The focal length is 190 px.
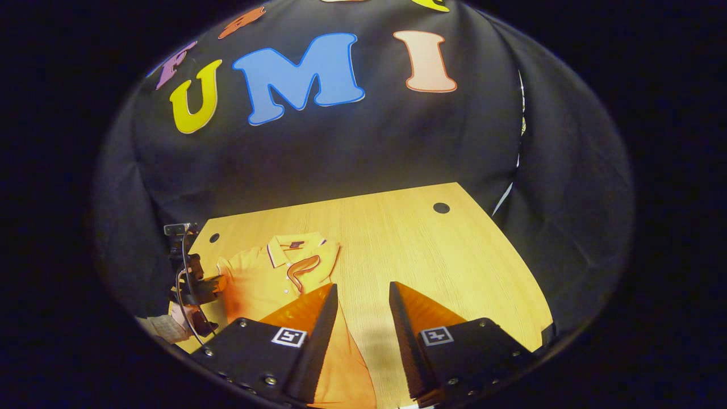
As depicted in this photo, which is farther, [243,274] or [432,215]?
[432,215]

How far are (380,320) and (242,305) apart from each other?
325 mm

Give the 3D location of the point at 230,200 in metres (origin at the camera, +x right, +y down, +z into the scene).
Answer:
(-0.573, -0.043, 0.622)

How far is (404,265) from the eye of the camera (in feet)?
1.304

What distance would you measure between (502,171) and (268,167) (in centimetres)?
92.9

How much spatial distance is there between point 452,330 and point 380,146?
591 millimetres

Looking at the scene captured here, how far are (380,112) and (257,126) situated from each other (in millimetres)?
403

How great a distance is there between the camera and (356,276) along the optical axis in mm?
386

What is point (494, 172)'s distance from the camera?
60.5cm

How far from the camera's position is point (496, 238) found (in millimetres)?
408

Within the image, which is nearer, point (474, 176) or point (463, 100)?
point (463, 100)

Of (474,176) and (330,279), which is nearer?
(330,279)

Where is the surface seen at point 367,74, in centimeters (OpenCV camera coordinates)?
(0.8, -45.3, 40.0)

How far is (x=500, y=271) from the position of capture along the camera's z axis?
0.322m

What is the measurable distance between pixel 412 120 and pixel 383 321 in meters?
0.623

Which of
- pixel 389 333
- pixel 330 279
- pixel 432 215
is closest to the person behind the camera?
pixel 389 333

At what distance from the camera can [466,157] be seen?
583mm

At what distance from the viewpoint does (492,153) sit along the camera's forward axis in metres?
0.548

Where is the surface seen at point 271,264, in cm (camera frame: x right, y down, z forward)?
(-25.4, 17.1, 42.7)

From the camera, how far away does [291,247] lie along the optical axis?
0.478m

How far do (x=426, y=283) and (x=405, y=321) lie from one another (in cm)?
30.0

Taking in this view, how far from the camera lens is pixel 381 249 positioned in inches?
17.72

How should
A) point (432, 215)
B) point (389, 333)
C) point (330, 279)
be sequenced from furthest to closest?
point (432, 215) → point (330, 279) → point (389, 333)
